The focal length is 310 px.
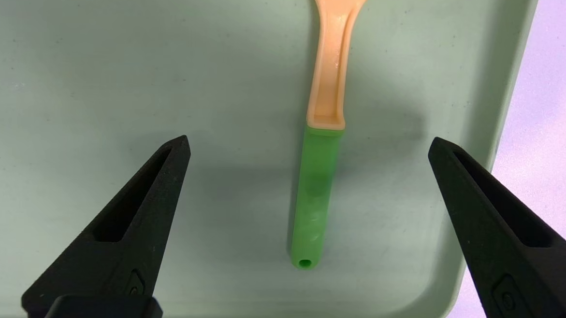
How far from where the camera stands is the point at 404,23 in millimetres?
118

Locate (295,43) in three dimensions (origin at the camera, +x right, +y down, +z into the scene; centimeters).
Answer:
(0.5, -4.5, 12.2)

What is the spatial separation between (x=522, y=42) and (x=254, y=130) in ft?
0.359

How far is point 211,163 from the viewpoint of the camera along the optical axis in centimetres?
14.1

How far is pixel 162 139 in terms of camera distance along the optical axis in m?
0.137

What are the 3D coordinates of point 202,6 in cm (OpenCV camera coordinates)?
(-3.0, -5.7, 11.7)

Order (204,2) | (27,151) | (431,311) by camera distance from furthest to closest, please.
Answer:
(431,311)
(27,151)
(204,2)

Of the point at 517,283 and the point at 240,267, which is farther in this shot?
the point at 240,267

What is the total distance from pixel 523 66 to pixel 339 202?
0.094 meters

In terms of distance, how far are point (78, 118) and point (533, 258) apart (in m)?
0.163

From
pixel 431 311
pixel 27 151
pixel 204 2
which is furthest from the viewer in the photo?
pixel 431 311

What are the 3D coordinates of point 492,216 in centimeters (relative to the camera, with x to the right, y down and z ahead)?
(5.4, 1.5, 8.0)

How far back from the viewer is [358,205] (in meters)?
0.147

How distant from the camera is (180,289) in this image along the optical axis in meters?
0.168

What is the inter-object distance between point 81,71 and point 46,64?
0.014m

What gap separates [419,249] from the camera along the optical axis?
0.156 m

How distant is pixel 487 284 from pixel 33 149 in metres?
0.180

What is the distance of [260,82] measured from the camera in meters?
0.127

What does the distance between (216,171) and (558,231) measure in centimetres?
17.0

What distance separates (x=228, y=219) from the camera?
15.2cm

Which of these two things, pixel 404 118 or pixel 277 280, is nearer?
pixel 404 118

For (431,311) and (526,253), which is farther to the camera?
(431,311)

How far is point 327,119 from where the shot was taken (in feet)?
0.405
